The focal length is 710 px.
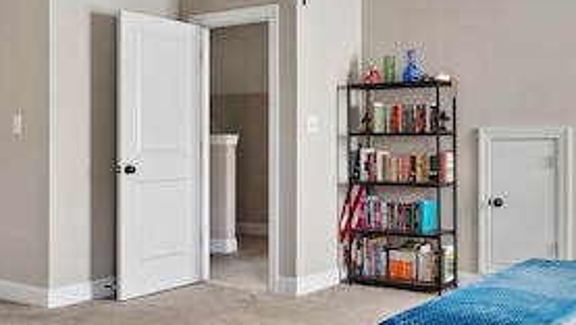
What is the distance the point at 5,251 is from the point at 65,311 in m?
0.73

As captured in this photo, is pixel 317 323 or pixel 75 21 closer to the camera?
pixel 317 323

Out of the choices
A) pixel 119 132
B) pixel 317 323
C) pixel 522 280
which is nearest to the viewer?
pixel 522 280

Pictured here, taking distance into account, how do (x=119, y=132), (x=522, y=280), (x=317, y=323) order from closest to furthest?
1. (x=522, y=280)
2. (x=317, y=323)
3. (x=119, y=132)

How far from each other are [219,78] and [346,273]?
3.34m

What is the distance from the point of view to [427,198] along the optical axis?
5.13 metres

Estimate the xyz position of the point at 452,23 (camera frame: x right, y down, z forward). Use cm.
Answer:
(119, -100, 493)

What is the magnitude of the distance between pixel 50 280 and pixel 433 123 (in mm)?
2717

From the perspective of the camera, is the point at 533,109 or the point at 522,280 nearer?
the point at 522,280

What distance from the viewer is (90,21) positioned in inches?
197

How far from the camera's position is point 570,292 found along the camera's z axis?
2108 millimetres

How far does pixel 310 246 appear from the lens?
4.98m

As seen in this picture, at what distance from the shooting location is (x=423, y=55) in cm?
509

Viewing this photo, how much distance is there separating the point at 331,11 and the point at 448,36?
0.87 m

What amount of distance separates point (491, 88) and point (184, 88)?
2.22 meters

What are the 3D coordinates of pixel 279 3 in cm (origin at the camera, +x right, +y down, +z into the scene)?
(-5, -111, 494)

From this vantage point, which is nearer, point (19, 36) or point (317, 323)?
point (317, 323)

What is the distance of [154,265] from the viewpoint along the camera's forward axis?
5.10m

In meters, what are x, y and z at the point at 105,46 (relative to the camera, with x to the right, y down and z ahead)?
(-1.24, -0.80, 5.09)

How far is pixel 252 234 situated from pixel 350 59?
3.31 metres

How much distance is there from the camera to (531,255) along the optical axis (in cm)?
457

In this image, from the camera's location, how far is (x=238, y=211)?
8.39 metres

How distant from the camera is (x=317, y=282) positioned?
5.01 m
